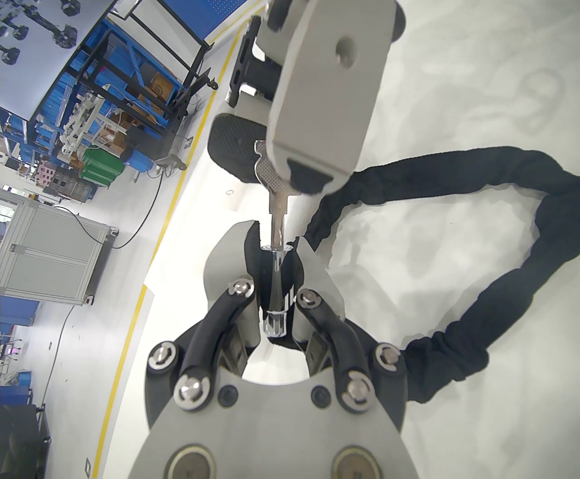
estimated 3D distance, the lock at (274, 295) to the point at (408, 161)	6.4 inches
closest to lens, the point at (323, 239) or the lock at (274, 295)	the lock at (274, 295)
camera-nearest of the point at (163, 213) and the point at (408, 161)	the point at (408, 161)
